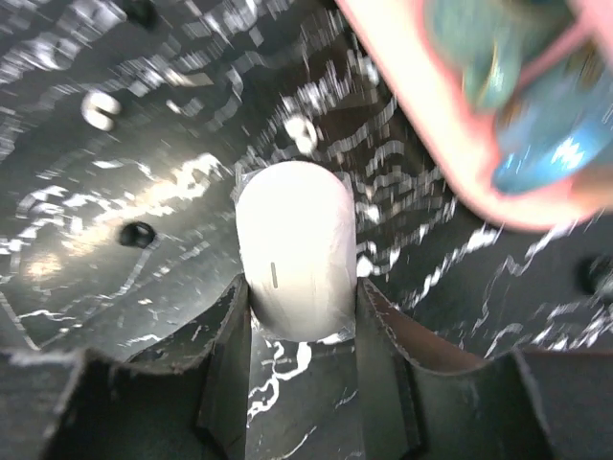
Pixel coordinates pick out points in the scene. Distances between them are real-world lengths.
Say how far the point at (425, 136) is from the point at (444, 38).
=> Approx. 7.4 centimeters
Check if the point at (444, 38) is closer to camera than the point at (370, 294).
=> No
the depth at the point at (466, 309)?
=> Approx. 32.6 centimeters
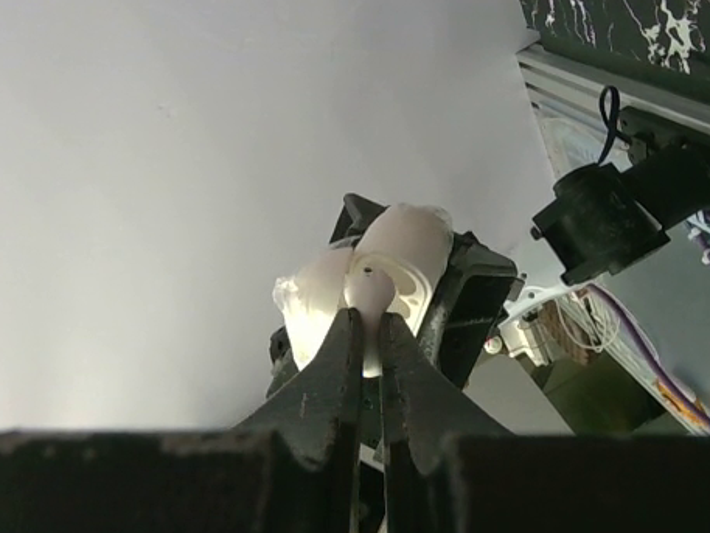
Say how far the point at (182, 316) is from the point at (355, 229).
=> Approx. 66.5 centimeters
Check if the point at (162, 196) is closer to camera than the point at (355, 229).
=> No
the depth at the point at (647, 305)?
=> Approx. 79.5 centimeters
